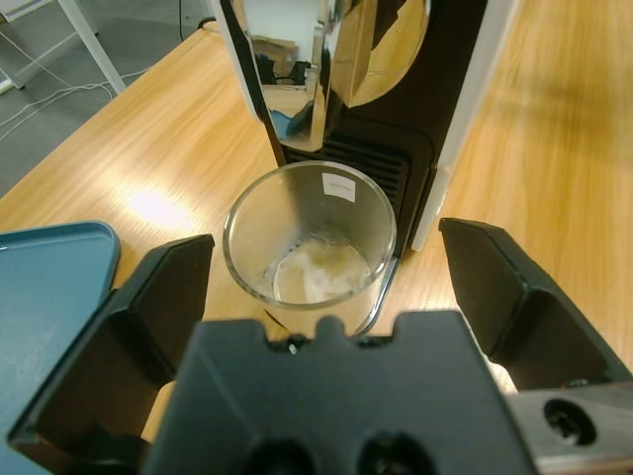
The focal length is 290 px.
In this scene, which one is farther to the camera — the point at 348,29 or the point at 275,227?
the point at 275,227

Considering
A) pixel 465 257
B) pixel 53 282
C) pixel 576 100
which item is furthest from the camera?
pixel 576 100

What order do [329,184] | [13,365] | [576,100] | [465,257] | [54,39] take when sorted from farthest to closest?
[54,39], [576,100], [13,365], [329,184], [465,257]

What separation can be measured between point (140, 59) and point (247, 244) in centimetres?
225.3

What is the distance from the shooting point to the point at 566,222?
0.235 meters

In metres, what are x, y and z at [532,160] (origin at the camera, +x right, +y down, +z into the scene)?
(0.192, -0.088, 0.268)

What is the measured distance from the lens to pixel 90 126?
352 millimetres

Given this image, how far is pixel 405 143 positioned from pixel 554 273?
17.5 cm

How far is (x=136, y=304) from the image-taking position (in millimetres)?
72

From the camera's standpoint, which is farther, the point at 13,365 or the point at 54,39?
the point at 54,39

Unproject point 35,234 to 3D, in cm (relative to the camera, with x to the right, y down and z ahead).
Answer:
(-26.1, -2.0, 26.1)

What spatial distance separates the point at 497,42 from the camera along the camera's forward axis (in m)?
0.085

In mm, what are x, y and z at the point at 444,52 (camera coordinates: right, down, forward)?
(37, -62, 89)

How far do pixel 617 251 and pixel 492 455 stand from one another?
27.2 centimetres

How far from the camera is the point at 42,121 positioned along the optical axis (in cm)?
157.6

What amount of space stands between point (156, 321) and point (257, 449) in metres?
0.053

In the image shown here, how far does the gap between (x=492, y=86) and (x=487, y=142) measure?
93 millimetres

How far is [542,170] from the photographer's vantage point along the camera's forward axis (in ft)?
0.860

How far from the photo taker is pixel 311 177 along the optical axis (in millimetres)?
143

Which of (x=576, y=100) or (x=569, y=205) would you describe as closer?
(x=569, y=205)

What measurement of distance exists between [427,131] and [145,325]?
0.115 m

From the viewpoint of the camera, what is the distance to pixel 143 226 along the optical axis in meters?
0.269

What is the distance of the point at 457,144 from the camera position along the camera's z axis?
11.8 cm
